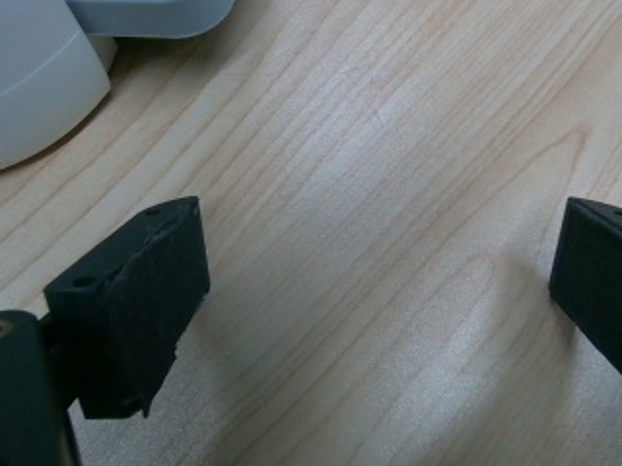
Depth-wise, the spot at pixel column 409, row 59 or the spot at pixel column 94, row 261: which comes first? spot at pixel column 94, row 261
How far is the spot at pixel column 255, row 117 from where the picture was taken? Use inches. 4.8
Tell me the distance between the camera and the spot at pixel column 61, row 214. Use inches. 4.4
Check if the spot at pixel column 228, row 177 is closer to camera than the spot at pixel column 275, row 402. No
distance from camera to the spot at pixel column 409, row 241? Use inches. 4.1
